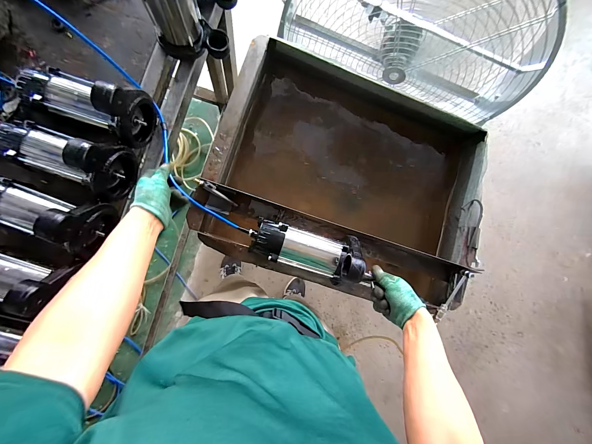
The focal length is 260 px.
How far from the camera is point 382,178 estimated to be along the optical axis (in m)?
0.847

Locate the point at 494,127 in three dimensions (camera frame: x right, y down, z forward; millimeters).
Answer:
(1252, -594, 1642)

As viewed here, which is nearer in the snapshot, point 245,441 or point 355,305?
point 245,441

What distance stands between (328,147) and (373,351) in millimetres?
1140

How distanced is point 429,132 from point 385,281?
0.609m

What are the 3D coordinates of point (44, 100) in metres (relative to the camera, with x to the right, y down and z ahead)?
(-0.502, -0.242, 0.519)

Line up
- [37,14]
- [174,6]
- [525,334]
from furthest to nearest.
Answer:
[525,334] > [37,14] > [174,6]

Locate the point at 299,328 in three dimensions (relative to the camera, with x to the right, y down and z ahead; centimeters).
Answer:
(0.6, 18.1, 44.1)

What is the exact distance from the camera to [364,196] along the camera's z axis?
2.868ft

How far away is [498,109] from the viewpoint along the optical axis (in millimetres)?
852

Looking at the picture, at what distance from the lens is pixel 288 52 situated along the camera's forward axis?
721 mm

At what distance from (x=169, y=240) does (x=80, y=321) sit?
3.471 ft

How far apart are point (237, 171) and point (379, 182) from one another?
0.461m

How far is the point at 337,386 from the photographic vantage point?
0.326m

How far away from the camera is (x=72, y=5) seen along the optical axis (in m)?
0.623

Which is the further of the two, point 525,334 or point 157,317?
point 525,334

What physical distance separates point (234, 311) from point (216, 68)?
0.967m

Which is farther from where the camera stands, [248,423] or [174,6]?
[174,6]

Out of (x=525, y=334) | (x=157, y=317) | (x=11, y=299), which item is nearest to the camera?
(x=11, y=299)

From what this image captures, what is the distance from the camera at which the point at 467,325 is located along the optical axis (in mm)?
1573

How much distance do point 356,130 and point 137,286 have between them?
699 mm

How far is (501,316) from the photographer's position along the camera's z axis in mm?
1606

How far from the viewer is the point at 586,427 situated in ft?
5.507
